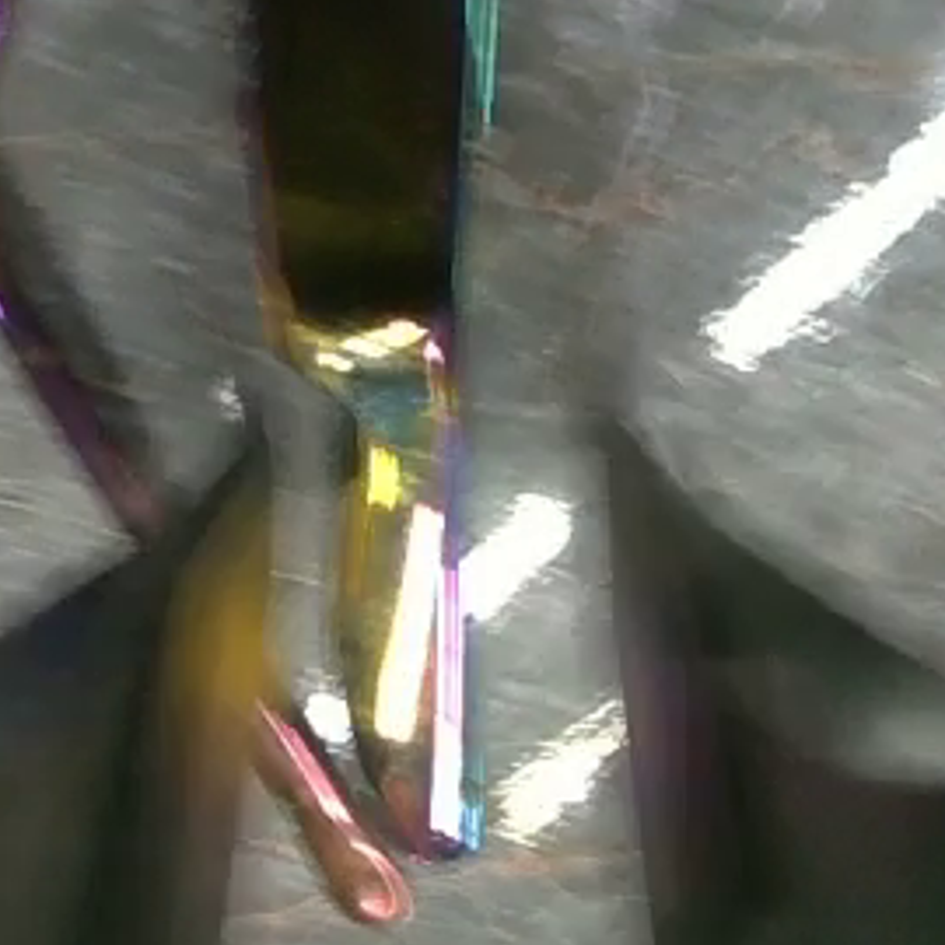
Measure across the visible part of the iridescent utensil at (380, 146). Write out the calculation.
Actual size ≈ 1.8 cm
Edge pixels: (256, 148), (459, 145)
Apparent size = √((459 − 256)² + (148 − 145)²) = 203 px
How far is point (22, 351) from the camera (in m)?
0.138
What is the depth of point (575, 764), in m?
0.197
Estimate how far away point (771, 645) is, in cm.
8.9
